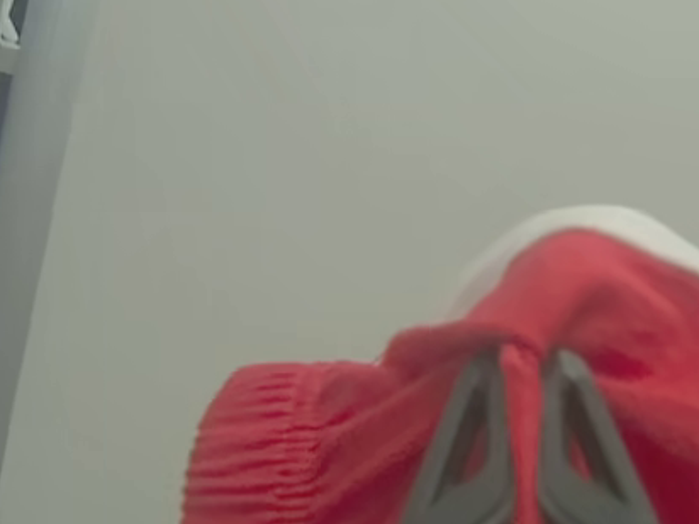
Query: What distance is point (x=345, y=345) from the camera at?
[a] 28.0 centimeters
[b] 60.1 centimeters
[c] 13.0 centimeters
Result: b
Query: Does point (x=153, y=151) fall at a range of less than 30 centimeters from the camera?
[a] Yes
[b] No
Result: b
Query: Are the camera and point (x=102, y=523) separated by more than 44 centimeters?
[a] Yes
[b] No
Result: a
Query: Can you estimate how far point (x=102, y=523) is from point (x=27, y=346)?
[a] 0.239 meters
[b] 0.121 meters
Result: b
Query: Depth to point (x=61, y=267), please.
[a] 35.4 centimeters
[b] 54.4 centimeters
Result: b
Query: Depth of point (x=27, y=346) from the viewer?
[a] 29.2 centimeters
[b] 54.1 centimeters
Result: b
